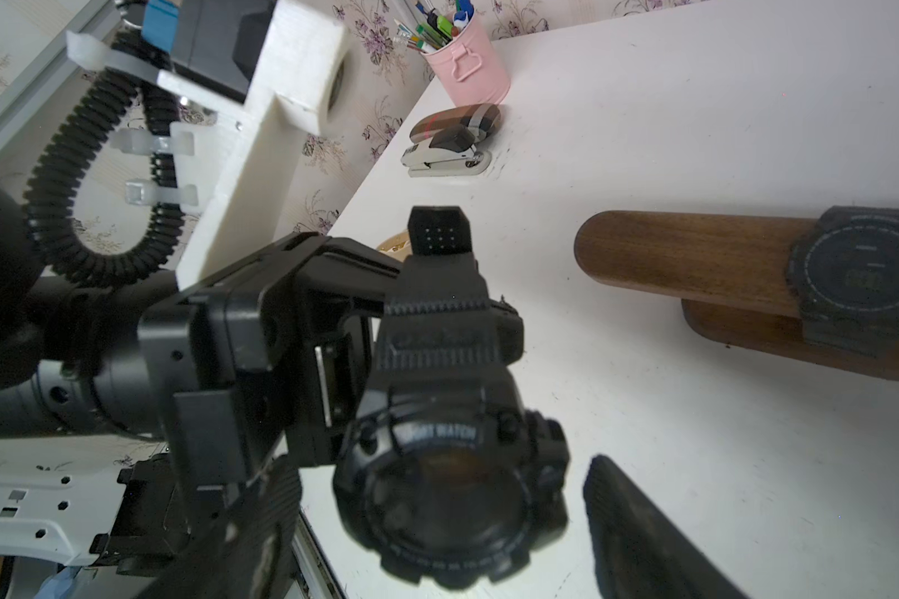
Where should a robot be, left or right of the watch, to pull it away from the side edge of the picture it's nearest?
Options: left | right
left

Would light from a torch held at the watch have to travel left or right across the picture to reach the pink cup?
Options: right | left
left

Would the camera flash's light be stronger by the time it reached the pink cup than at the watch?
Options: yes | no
no

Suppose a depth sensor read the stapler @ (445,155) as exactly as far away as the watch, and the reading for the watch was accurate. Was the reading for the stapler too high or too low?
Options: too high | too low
too low

